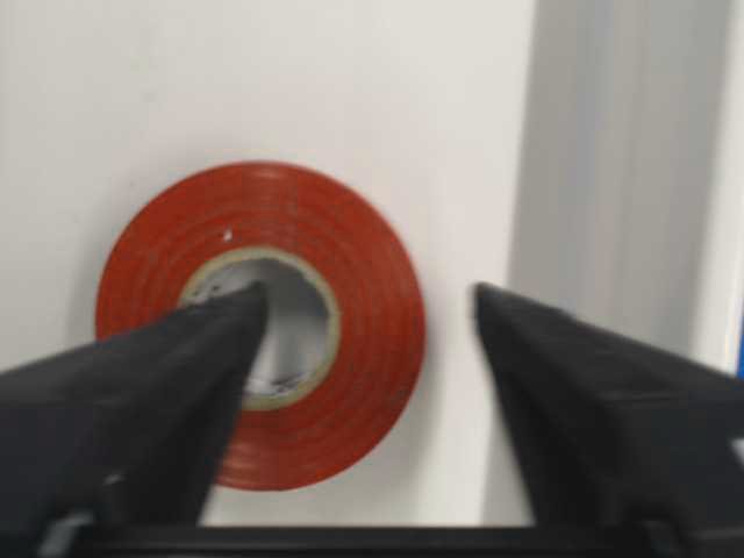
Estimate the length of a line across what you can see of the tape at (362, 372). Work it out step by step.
Real size ~ 7.3 cm
Edges: (167, 189), (378, 443)
Size in the image = sqrt((378 - 167)**2 + (443 - 189)**2) = 330 px
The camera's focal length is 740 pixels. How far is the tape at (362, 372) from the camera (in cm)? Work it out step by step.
Depth = focal length * real size / size in the image = 740 * 7.3 / 330 = 16.4 cm
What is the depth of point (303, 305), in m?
0.179
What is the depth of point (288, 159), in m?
0.183
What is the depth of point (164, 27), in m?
0.184
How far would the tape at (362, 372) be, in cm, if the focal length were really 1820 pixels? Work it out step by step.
Depth = focal length * real size / size in the image = 1820 * 7.3 / 330 = 40.3 cm
